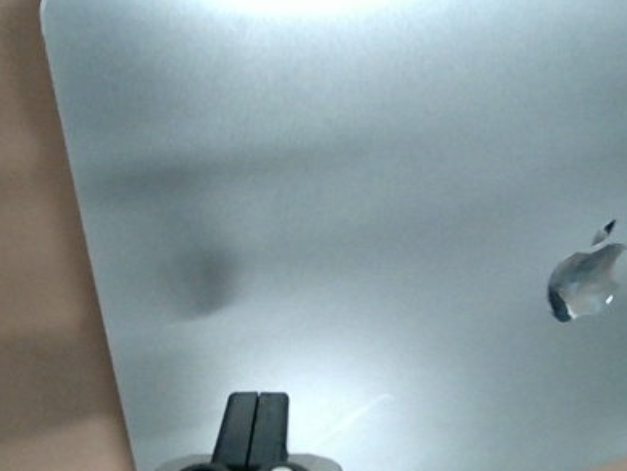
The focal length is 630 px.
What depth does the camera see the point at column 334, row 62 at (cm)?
16.4 cm.

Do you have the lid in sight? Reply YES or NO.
YES.

